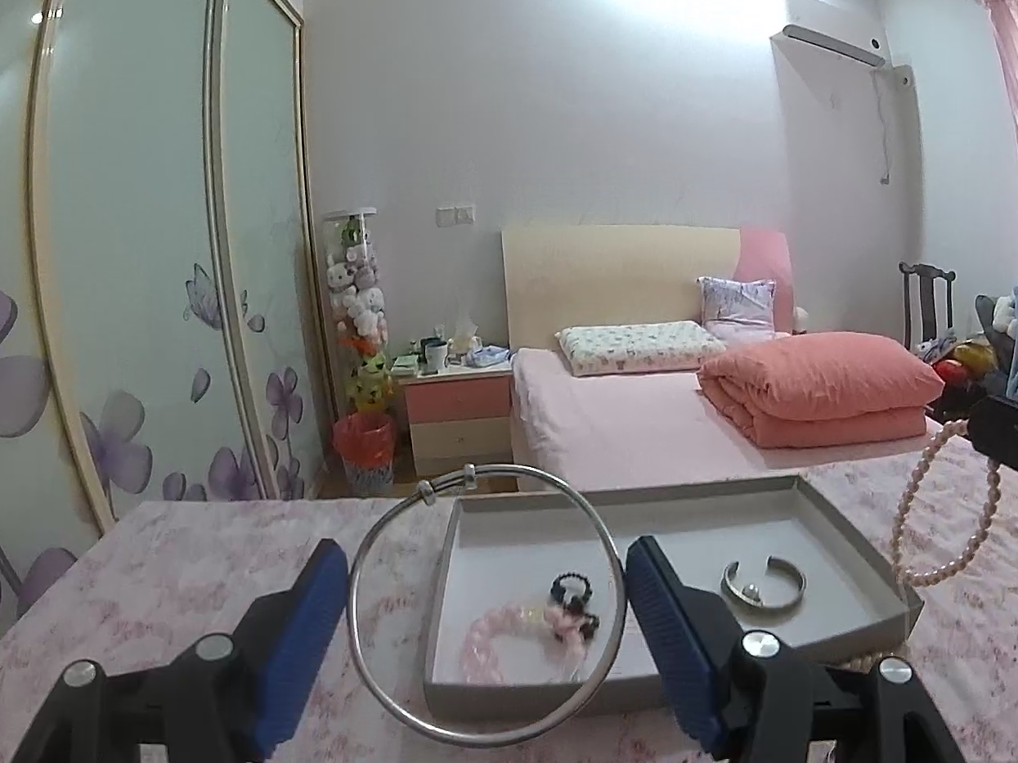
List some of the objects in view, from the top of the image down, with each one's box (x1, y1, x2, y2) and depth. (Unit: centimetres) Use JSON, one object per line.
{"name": "bed", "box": [502, 226, 924, 490], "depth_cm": 140.8}
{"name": "white patterned pillow", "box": [697, 276, 776, 331], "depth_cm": 211.5}
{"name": "white patterned pillow", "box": [557, 321, 725, 376], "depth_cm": 190.4}
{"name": "folded pink quilt", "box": [699, 332, 943, 448], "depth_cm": 113.0}
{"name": "pink nightstand", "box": [400, 362, 513, 477], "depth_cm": 210.4}
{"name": "red trash bin", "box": [332, 412, 396, 496], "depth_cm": 201.9}
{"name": "gray rectangular tray", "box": [424, 474, 922, 721], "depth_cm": 41.0}

